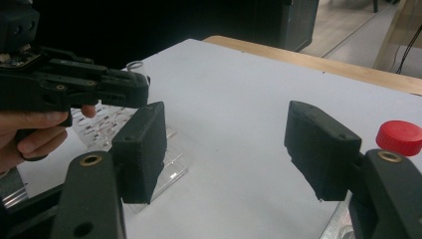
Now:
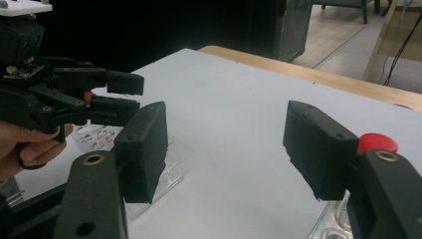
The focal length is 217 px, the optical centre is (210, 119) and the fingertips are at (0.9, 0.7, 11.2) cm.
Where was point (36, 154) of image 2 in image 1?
[34, 147]
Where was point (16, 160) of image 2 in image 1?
[16, 151]
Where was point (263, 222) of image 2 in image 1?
[271, 217]
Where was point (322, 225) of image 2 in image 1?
[336, 220]
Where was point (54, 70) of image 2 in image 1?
[50, 61]
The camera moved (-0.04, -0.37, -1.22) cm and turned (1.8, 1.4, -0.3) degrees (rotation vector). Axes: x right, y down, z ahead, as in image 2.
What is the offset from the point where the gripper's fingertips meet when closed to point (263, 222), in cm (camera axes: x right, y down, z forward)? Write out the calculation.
In image 1: (271, 217)
Lens distortion: small
Without the rotation = (271, 217) rotated by (-1.8, -1.4, 0.3) degrees = (266, 225)
Parallax in x = 266 − 263 = 3 px, too small to triangulate
Depth ≈ 23.6 cm
Right of the camera = (x − centre x) × depth / focal length = (263 − 210) × 23.6 / 217 = 5.8 cm
Down from the camera = (y − centre y) × depth / focal length = (222 − 119) × 23.6 / 217 = 11.2 cm
Offset = (right, down, depth) − fingertips = (5.8, 11.2, 23.6) − (0.9, 0.7, 11.2) = (4.9, 10.5, 12.4) cm
If I closed now, would that point be between the fingertips? no
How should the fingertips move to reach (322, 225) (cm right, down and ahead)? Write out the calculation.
In image 1: (336, 220)
Lens distortion: small
Without the rotation = (336, 220) rotated by (-1.8, -1.4, 0.3) degrees = (330, 228)
Parallax in x = 330 − 322 = 8 px, too small to triangulate
Depth ≈ 15.9 cm
Right of the camera = (x − centre x) × depth / focal length = (322 − 210) × 15.9 / 217 = 8.2 cm
Down from the camera = (y − centre y) × depth / focal length = (225 − 119) × 15.9 / 217 = 7.8 cm
Offset = (right, down, depth) − fingertips = (8.2, 7.8, 15.9) − (0.9, 0.7, 11.2) = (7.3, 7.1, 4.7) cm
If I closed now, would that point be between the fingertips? no
